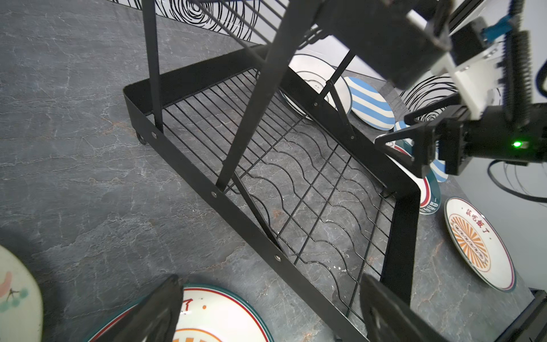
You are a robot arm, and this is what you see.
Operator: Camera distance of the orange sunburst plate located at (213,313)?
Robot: About 19.8 cm
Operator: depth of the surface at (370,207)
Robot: About 37.2 cm
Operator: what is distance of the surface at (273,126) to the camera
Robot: About 36.5 cm
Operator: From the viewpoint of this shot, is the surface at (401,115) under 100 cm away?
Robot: Yes
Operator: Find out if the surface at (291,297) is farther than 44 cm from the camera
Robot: No
